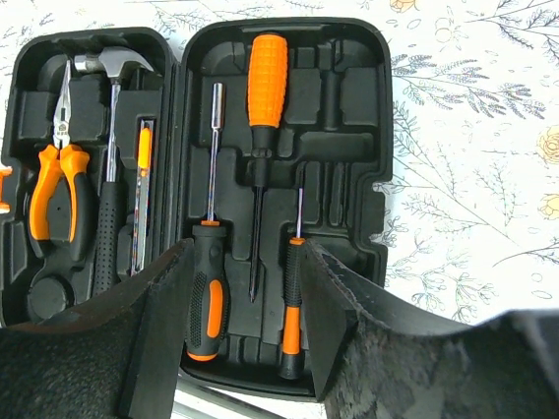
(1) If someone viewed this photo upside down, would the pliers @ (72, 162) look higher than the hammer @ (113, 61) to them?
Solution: yes
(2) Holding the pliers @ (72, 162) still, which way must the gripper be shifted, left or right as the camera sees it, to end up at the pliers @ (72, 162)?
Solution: left
